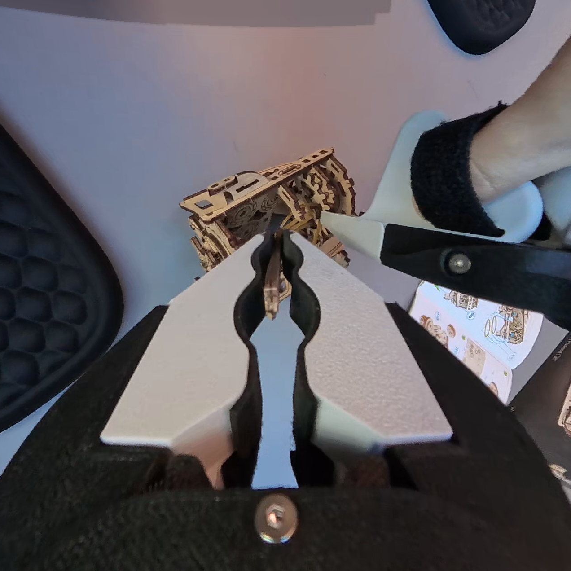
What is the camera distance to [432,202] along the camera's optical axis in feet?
0.39

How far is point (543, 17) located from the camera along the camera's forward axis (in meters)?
0.36

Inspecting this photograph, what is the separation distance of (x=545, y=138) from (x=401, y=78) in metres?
0.25

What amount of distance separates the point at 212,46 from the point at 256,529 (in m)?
0.27

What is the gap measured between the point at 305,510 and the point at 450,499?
0.91 inches

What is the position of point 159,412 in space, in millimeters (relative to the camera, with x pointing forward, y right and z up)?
(70, -24, -24)

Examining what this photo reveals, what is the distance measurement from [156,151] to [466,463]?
223 mm

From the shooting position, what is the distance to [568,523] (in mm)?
55

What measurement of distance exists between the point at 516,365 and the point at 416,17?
328mm

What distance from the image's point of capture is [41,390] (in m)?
0.19

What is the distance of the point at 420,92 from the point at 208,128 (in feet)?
0.62

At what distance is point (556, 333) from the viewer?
383 millimetres

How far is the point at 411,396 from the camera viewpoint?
7.3cm

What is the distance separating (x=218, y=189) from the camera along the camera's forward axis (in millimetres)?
165

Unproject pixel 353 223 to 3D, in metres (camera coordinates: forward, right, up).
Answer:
(0.153, 0.029, 0.027)

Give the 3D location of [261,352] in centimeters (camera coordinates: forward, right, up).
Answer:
(25.3, -1.7, -4.5)

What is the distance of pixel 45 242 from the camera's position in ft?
0.60

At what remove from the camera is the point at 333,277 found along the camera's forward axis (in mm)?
106
